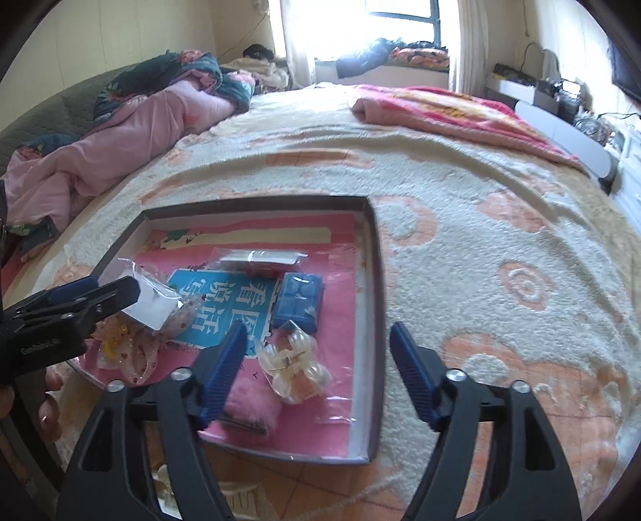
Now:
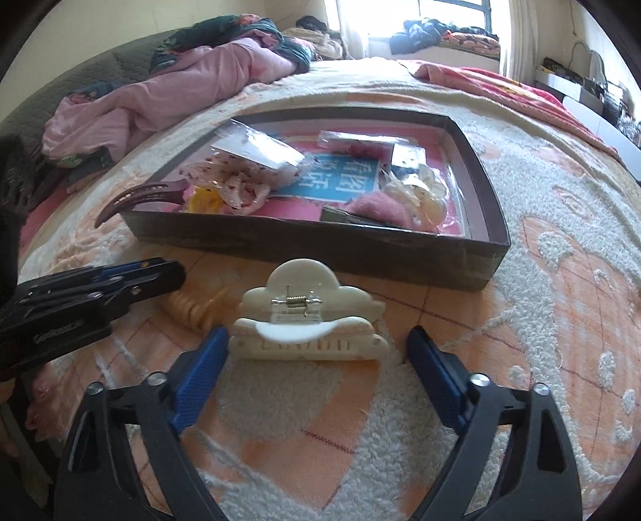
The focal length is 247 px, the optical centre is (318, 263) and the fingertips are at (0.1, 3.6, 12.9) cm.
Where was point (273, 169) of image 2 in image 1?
[156, 330]
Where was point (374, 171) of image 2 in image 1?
[268, 303]
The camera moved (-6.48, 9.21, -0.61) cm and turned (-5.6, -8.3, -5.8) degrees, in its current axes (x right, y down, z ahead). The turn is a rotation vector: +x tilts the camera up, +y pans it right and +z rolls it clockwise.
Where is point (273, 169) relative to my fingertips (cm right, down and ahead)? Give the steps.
Match in image 1: (156, 330)
Lens distortion: too large to triangulate
Estimated depth ≈ 17.2 cm
Right of the camera ≈ -3.3 cm
Down from the camera ≈ -7.0 cm
From the fingertips = (right, down, depth) - fingertips = (-3.3, -7.0, 17.2) - (0.1, 3.6, 12.9) = (-3.4, -10.6, 4.3) cm
Would closing now pinch that exact spot? no
